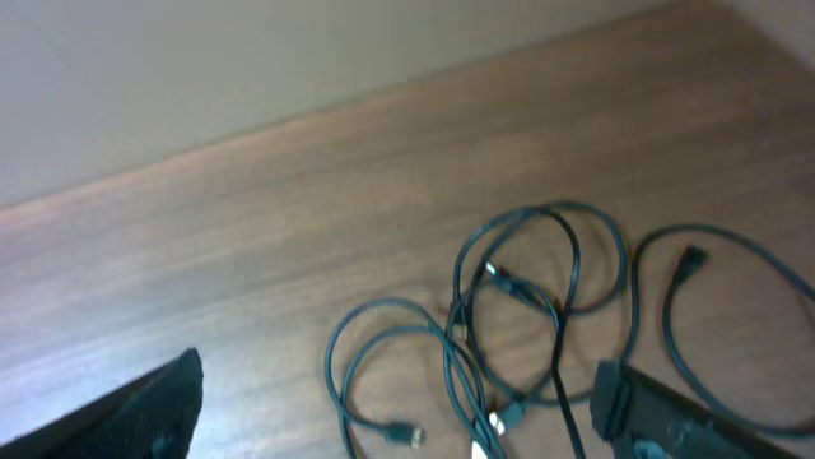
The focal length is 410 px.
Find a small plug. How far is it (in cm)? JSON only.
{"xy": [405, 434], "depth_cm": 32.6}
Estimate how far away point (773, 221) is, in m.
0.376
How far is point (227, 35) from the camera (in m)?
0.437
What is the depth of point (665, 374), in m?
0.326
